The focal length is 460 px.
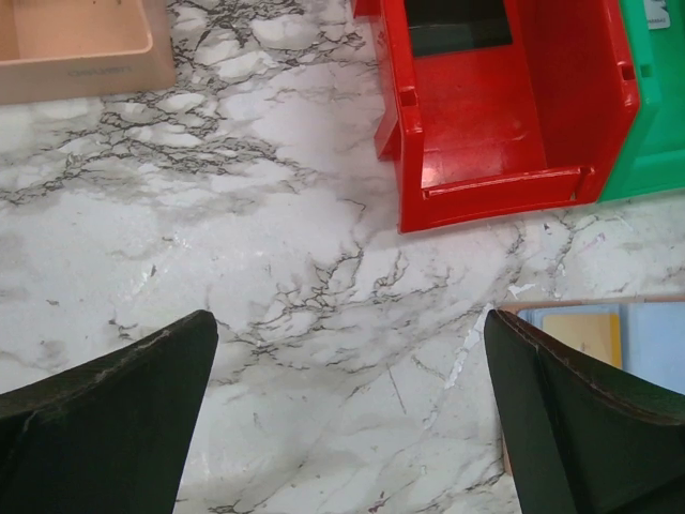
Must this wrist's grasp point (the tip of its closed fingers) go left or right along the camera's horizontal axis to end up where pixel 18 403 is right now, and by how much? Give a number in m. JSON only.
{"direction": "left", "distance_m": 0.057}

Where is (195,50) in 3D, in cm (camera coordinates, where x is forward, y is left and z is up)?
(28.2, 8.7, 12.3)

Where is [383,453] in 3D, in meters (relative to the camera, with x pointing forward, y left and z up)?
(0.272, -0.025, -0.117)

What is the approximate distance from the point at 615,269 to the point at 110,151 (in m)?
0.320

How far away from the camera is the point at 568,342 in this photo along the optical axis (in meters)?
0.272

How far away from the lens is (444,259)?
0.930ft

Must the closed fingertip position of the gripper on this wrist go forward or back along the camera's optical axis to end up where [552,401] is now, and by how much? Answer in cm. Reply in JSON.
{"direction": "back", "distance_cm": 5.5}

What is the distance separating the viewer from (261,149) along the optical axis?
0.281 m

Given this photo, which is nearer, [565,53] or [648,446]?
[648,446]

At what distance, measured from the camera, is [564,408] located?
8.8 cm

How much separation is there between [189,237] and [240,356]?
74 mm

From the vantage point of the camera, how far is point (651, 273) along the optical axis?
29.3 centimetres

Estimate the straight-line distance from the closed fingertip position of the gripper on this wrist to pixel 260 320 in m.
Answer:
0.135

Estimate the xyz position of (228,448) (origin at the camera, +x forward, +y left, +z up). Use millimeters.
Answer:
(267, 65, -109)

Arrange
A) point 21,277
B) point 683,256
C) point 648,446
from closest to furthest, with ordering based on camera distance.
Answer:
point 648,446
point 21,277
point 683,256

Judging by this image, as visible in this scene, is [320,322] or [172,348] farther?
[320,322]

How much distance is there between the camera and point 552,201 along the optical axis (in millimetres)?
260

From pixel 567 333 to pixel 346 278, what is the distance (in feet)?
0.456

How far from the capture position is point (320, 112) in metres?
0.285

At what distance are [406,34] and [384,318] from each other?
0.154 m

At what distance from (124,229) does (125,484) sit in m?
0.203

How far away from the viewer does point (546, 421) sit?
0.097 m

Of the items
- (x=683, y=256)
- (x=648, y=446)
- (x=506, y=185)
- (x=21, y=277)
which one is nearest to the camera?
(x=648, y=446)

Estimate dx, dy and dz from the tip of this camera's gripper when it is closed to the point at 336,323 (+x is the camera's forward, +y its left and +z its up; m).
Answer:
(0.127, 0.006, -0.019)

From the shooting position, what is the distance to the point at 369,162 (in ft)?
0.934

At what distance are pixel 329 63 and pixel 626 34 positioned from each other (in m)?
0.164

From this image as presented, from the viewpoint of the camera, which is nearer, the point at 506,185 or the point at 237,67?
the point at 506,185
